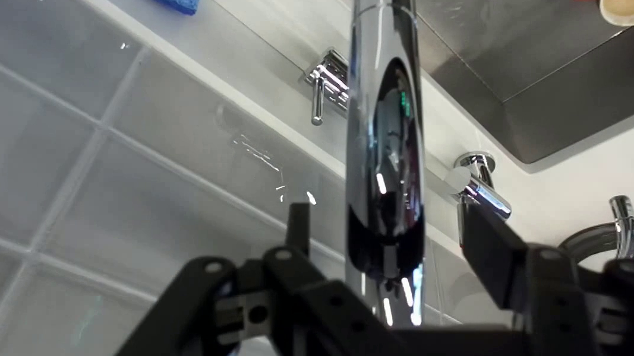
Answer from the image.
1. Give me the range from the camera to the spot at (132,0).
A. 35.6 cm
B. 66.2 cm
A.
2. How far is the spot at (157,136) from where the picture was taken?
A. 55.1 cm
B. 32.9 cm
B.
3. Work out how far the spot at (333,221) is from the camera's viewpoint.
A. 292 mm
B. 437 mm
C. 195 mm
B.
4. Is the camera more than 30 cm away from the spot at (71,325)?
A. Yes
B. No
B.
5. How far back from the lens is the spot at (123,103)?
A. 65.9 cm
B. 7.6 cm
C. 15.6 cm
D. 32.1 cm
D.
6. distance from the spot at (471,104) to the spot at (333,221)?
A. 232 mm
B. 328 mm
B.
